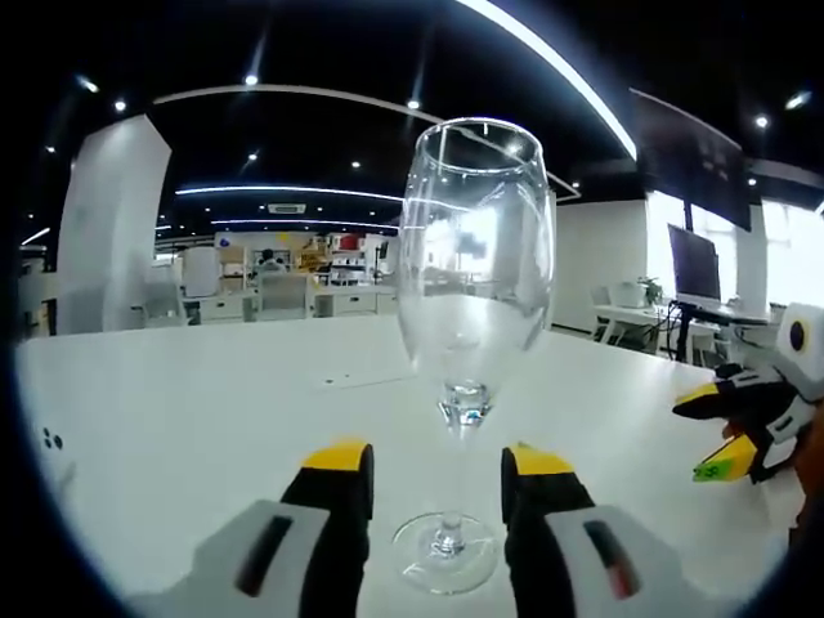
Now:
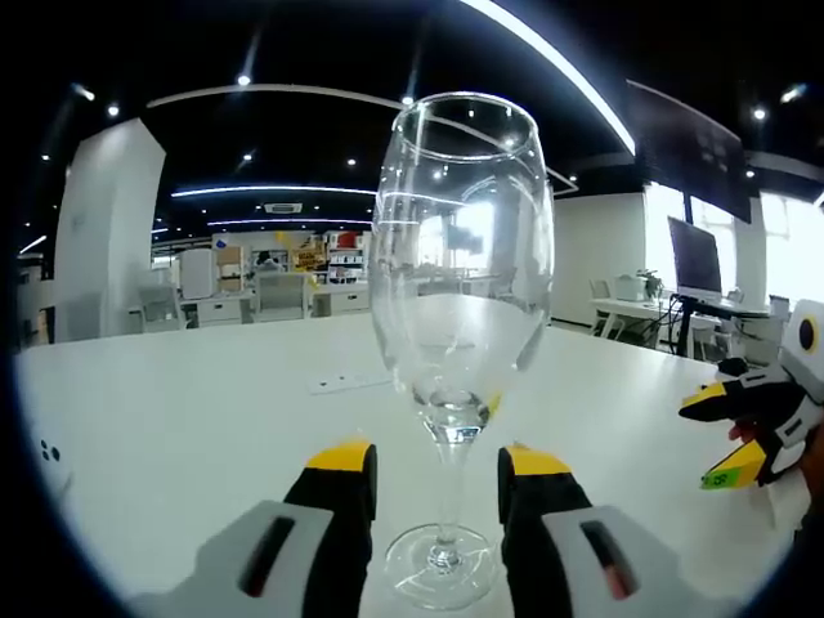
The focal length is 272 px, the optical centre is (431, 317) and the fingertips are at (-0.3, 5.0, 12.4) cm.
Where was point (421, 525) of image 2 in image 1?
[426, 514]
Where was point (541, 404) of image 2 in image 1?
[542, 404]
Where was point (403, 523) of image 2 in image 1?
[408, 511]
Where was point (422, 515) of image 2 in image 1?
[427, 504]
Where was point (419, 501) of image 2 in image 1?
[423, 489]
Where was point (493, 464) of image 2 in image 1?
[497, 462]
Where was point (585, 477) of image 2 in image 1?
[585, 473]
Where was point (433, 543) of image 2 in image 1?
[438, 529]
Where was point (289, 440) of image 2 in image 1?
[290, 437]
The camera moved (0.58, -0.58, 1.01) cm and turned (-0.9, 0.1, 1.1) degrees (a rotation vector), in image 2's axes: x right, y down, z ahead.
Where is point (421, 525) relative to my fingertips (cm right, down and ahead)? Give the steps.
In image 1: (426, 514)
Lens distortion: too large to triangulate
Estimated depth ≈ 14.9 cm
Right of the camera ≈ -0.7 cm
Down from the camera ≈ 14.6 cm
Offset = (right, down, depth) − fingertips = (-0.7, 14.6, 14.9) − (-0.3, 5.0, 12.4) = (-0.4, 9.6, 2.5) cm
Would closing now pinch that exact spot? no
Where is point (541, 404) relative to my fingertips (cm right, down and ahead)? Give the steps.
In image 1: (542, 404)
Lens distortion: small
Corrected for the turn = (542, 404) rotated by (0.9, -0.1, -1.1) degrees = (543, 397)
Parallax in y = 397 − 404 = -7 px, too small to triangulate
Estimated depth ≈ 32.6 cm
Right of the camera ≈ 14.6 cm
Down from the camera ≈ 11.5 cm
Offset = (right, down, depth) − fingertips = (14.6, 11.5, 32.6) − (-0.3, 5.0, 12.4) = (14.9, 6.5, 20.2) cm
Would closing now pinch that exact spot? no
